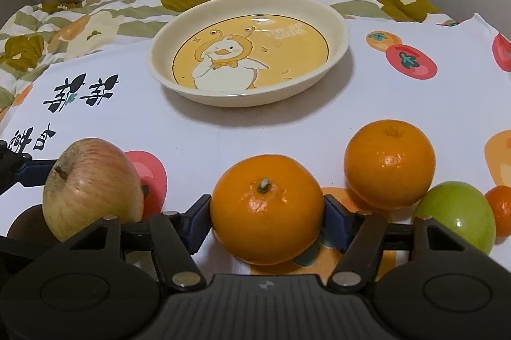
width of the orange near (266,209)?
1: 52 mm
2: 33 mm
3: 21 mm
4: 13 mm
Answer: 1
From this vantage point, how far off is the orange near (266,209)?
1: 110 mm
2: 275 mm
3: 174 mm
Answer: 1
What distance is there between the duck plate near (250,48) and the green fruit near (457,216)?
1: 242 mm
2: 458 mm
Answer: 1
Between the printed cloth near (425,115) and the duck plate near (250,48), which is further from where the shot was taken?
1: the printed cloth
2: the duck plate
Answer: 2
